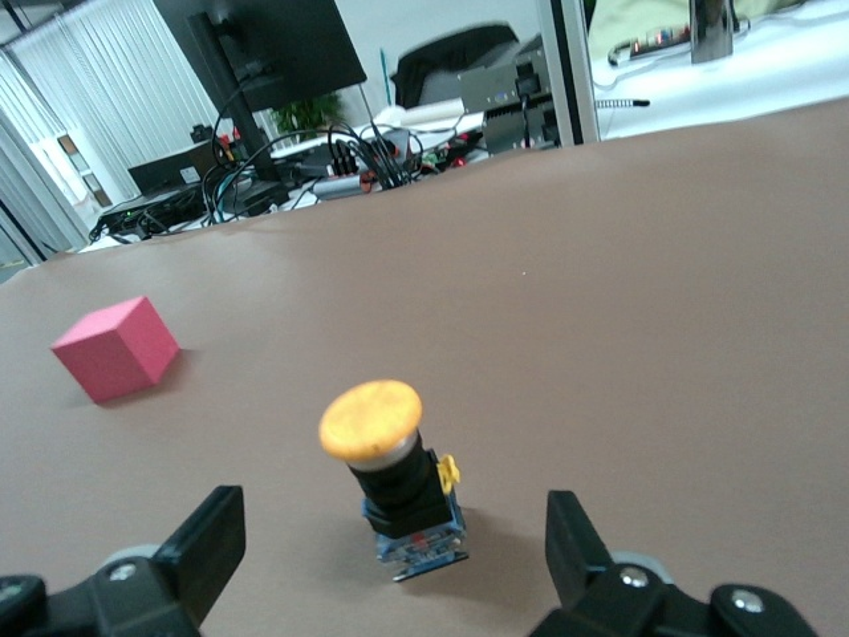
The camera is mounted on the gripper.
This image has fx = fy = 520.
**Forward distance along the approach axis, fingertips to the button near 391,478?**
0.019 m more.

